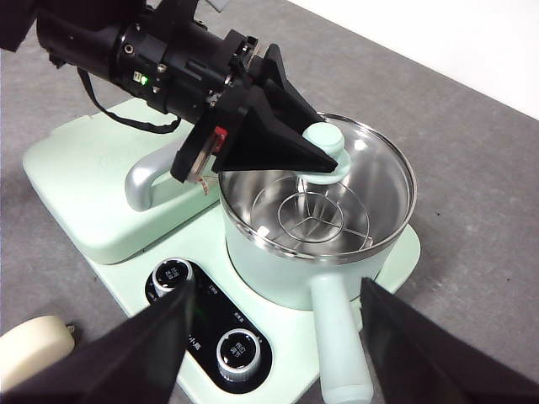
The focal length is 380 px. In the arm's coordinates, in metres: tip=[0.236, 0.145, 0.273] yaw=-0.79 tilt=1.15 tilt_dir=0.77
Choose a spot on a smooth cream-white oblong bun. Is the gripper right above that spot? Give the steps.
Smooth cream-white oblong bun: at (40, 341)
Spot straight below the gripper: below the image
Gap right in the image ≈ -0.191 m
Gap up in the image ≈ 0.072 m
Image right, in the arm's axes = (cos(yaw), sin(yaw)) = (cos(-0.79), sin(-0.79)) = (0.704, -0.710)
Image up, in the arm's axes = (-sin(yaw), cos(yaw)) = (0.710, 0.704)
Move = gap right * image right + gap up * image up = -0.191 * (0.704, -0.710) + 0.072 * (0.710, 0.704) = (-0.083, 0.186) m
Goal = tip + move = (0.236, 0.145) + (-0.083, 0.186) = (0.153, 0.331) m
Length of the move = sqrt((-0.083)^2 + 0.186^2) = 0.204 m
Lined up (within 0.02 m)? 0.204 >= 0.02, so no
